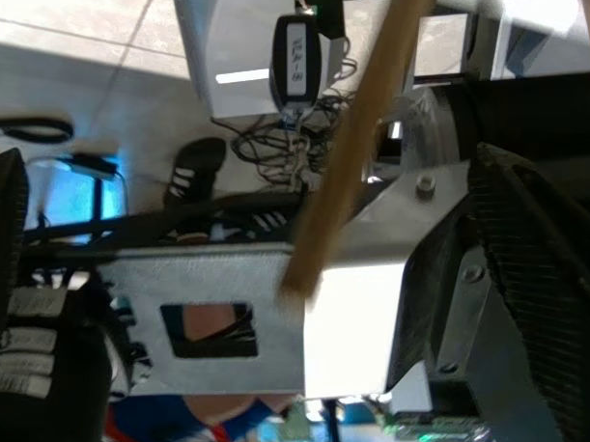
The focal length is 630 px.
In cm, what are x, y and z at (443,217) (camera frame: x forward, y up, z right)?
(32.5, 0.2, 7.1)

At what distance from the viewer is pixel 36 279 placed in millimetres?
343

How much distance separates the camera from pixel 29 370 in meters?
0.32

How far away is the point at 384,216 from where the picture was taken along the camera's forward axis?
1.070 feet

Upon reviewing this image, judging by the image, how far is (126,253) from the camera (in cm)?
33.6

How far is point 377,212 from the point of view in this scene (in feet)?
1.07

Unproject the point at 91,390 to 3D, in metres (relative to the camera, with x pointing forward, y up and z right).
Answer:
(0.339, -0.095, -0.114)

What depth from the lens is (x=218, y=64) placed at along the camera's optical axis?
73.5 cm

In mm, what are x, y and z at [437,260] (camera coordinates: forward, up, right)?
(335, -20, 71)

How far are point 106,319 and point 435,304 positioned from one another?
0.19m

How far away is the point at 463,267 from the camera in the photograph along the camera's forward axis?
0.34 m

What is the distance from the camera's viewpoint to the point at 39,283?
0.34 m

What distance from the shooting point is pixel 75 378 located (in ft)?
1.09
